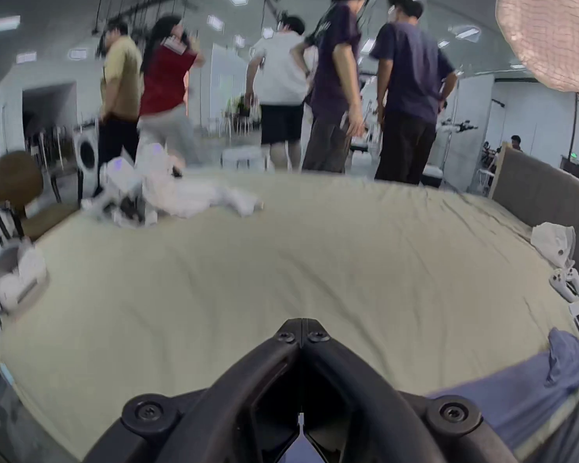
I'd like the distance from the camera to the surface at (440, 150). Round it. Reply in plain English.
About 10 ft from the camera.
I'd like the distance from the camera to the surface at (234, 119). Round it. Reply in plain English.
About 20 ft from the camera.
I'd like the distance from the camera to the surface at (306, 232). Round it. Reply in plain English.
About 2 ft from the camera.
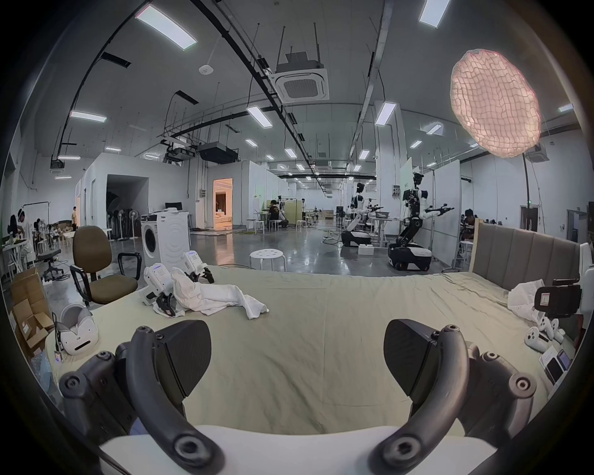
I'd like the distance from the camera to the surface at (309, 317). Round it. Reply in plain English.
About 2 ft from the camera.
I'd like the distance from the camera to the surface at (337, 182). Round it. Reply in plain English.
About 23 ft from the camera.
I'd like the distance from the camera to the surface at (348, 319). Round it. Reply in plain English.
About 2 ft from the camera.
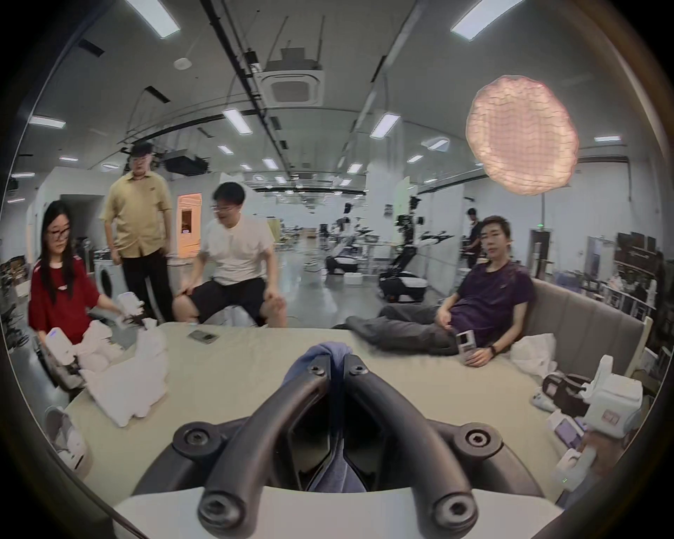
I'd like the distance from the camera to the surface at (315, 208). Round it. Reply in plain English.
About 23 ft from the camera.
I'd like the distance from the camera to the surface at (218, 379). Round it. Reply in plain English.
About 2 ft from the camera.
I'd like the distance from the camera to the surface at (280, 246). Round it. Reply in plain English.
About 23 ft from the camera.
